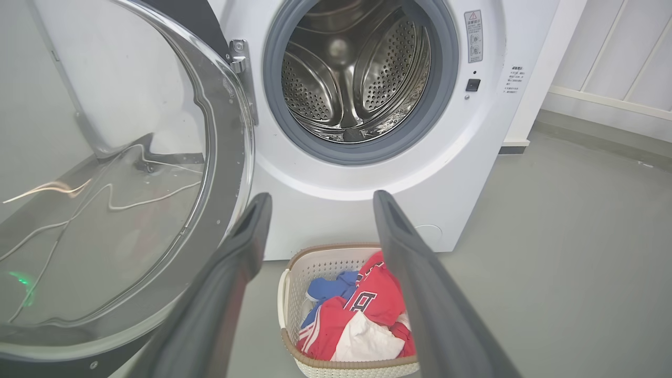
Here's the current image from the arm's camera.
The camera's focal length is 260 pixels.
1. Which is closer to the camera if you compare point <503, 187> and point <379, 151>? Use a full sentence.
Between point <503, 187> and point <379, 151>, the one more in the foreground is point <379, 151>.
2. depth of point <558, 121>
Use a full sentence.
The range from the camera to point <558, 121> is 151.6 cm.
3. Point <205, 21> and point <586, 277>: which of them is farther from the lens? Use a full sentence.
Out of point <205, 21> and point <586, 277>, the one further from the camera is point <586, 277>.
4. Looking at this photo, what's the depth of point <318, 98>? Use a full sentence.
The distance between the lens and point <318, 98> is 83.0 cm.
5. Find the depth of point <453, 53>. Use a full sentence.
The camera is separated from point <453, 53> by 43.4 cm.
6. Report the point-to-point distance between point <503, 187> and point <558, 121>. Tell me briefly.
Straight-line distance, point <503, 187> to point <558, 121>: 92.1 cm.
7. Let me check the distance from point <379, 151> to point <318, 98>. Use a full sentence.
The real-world distance between point <379, 151> and point <318, 98> is approximately 38.7 cm.
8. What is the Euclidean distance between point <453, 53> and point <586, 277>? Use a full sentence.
The estimated distance from point <586, 277> to point <453, 53> is 74.9 cm.
